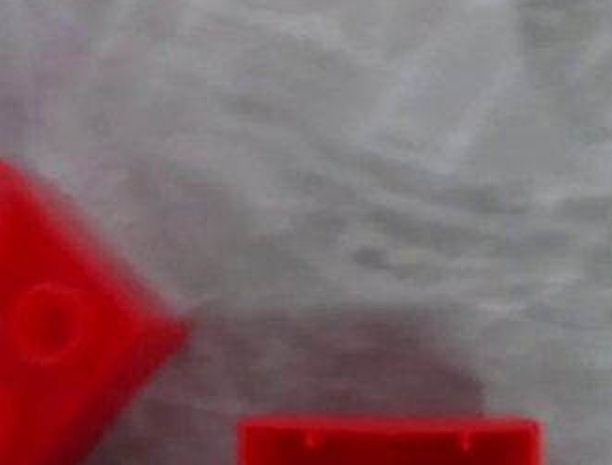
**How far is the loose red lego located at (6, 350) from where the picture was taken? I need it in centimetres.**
It's about 9.0 cm away.

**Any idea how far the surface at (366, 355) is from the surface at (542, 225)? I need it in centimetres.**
They're about 2.9 cm apart.

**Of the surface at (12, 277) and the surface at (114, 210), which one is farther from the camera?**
That's the surface at (114, 210).

